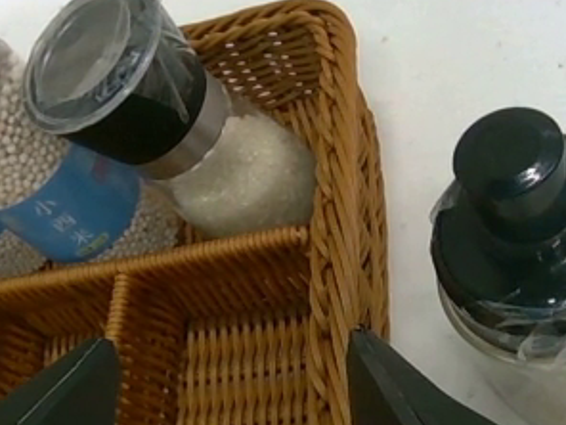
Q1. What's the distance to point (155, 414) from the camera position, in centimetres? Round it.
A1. Its depth is about 32 cm.

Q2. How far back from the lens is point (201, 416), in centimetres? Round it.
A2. The depth is 32 cm.

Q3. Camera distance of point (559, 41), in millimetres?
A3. Approximately 357 mm.

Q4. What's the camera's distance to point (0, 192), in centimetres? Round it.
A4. Approximately 30 cm.

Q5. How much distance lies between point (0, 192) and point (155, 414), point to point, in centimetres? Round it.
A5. They're about 11 cm apart.

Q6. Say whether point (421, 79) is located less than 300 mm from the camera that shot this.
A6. nope

